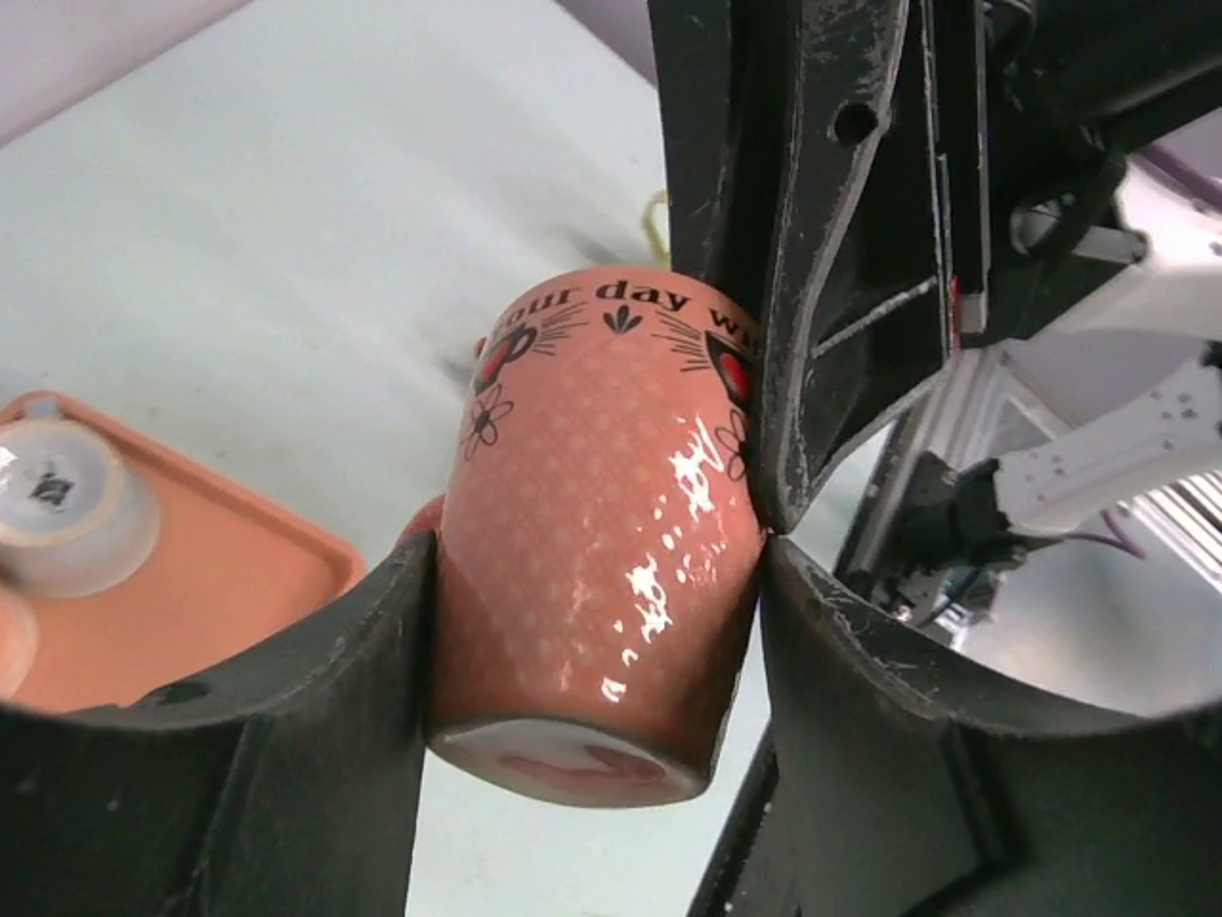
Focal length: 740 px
### To move the orange tray seen at x=239, y=568 toward the middle of the image, do I slide it right or left?
Right.

### If this photo were rotated 360 degrees, which side would the orange tray seen at x=239, y=568 be on, right or left?
Left.

